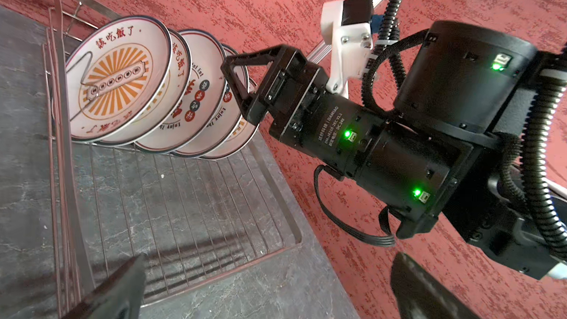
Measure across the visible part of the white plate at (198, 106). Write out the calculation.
Real span ≈ 17.9 cm
Edge pixels: (166, 152), (213, 36)
Span in pixels = √((213 - 166)² + (152 - 36)²) = 125 px
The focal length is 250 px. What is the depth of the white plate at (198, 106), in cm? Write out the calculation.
Depth = focal length × real span / span in pixels = 250 × 17.9 / 125 = 35.8 cm
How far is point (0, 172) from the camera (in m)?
0.253
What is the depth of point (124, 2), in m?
0.485
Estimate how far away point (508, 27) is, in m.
0.623
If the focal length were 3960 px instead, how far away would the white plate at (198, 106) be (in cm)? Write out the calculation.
Depth = focal length × real span / span in pixels = 3960 × 17.9 / 125 = 567.1 cm
